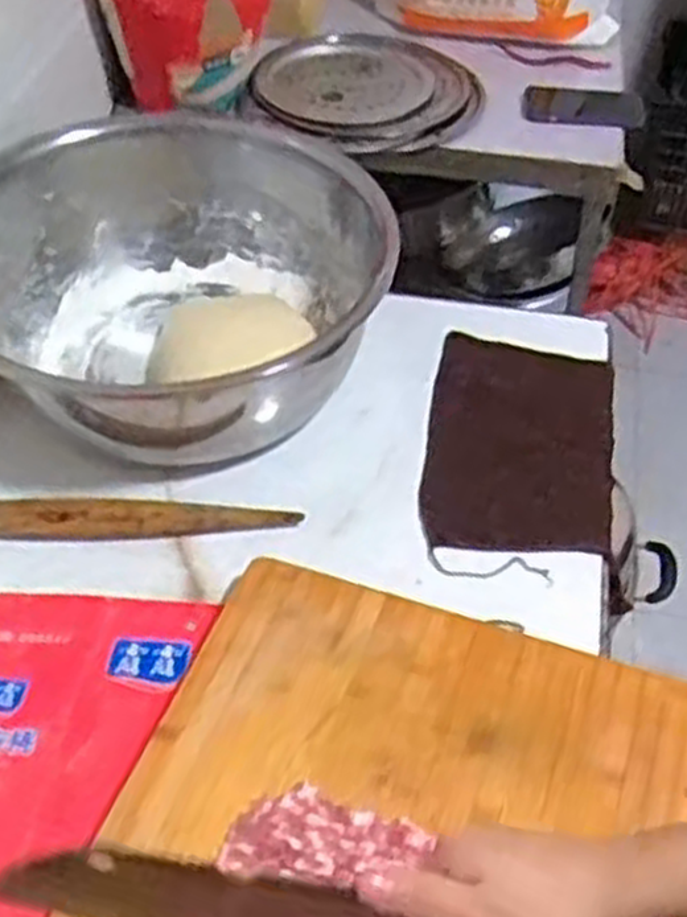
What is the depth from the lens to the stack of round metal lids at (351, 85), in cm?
130.5
